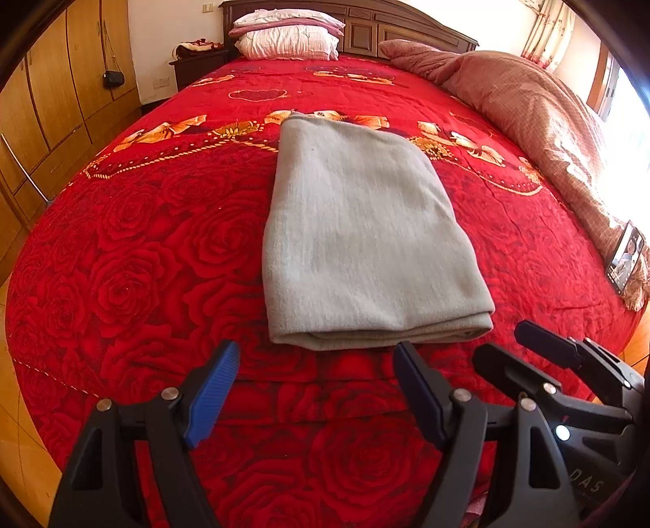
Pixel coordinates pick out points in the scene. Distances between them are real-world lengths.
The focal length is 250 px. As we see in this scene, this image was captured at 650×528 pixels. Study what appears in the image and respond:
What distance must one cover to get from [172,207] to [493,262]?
307mm

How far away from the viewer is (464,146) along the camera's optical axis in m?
0.348

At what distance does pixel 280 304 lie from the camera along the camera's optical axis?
11.1cm

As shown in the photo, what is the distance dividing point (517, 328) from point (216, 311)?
0.690 feet

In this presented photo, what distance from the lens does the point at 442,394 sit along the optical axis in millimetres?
71

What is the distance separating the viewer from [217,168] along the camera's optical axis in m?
0.237

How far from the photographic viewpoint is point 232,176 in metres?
0.226

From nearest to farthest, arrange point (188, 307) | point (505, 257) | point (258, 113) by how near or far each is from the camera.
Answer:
point (188, 307) → point (505, 257) → point (258, 113)

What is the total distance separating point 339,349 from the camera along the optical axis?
0.136 metres

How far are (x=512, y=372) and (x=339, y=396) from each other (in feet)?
0.314

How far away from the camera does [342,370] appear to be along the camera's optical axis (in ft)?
0.457

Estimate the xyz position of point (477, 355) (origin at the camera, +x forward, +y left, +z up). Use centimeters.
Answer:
(10.4, -8.5, -4.1)

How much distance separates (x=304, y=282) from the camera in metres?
0.122

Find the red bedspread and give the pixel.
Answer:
(142,243)

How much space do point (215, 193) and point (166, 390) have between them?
0.188 meters

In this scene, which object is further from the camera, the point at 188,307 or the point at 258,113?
the point at 258,113

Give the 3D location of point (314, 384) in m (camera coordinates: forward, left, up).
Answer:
(0.135, 0.000, -0.063)

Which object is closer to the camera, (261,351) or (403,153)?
(261,351)
